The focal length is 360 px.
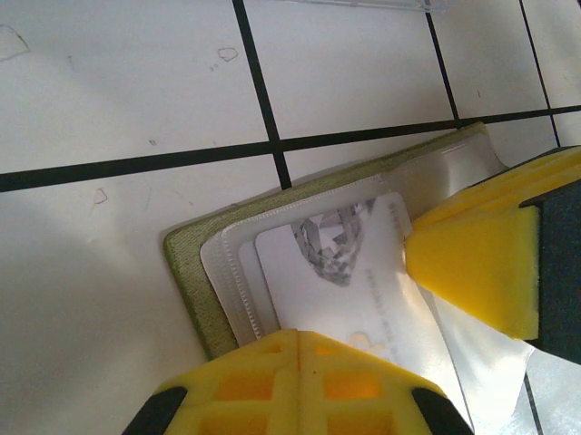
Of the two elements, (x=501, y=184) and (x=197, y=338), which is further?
(x=501, y=184)

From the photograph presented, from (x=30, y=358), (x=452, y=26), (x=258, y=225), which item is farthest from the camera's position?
(x=452, y=26)

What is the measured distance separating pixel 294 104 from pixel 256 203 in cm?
3.7

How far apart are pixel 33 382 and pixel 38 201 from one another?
0.124 feet

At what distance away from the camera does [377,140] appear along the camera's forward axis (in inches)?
5.32

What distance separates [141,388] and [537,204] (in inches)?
3.98

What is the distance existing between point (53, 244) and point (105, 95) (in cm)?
3.8

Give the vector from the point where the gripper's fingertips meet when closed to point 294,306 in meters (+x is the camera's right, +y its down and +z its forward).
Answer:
(0.000, -0.010, 0.005)

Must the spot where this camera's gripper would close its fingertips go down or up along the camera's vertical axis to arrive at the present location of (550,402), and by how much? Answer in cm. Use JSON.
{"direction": "down", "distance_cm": 5.4}

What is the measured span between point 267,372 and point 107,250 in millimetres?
46

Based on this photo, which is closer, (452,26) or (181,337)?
(181,337)

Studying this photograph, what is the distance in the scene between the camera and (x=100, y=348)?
0.08 meters

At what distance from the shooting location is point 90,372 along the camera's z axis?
0.08 metres

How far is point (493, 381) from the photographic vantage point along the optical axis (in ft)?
0.46

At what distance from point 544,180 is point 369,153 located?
5.5cm

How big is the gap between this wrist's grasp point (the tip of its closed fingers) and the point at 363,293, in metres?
0.03

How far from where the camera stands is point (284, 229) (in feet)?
0.34

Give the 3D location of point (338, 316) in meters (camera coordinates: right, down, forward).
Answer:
(0.014, 0.028, 0.104)

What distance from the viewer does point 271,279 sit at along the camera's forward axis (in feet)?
0.32

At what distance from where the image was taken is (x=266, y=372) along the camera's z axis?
0.233ft

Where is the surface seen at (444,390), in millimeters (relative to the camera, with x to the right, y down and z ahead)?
(53, 58, 121)

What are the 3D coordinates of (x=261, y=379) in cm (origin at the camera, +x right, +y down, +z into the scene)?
(-0.5, 3.2, 7.1)

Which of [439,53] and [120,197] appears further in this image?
[439,53]

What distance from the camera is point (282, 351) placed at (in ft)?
0.26

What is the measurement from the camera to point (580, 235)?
3.11 inches

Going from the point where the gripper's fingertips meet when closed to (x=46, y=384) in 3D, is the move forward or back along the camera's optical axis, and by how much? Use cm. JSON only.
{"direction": "back", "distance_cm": 2.0}

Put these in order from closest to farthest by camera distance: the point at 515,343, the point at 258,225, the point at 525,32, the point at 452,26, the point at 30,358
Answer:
the point at 30,358
the point at 258,225
the point at 515,343
the point at 452,26
the point at 525,32
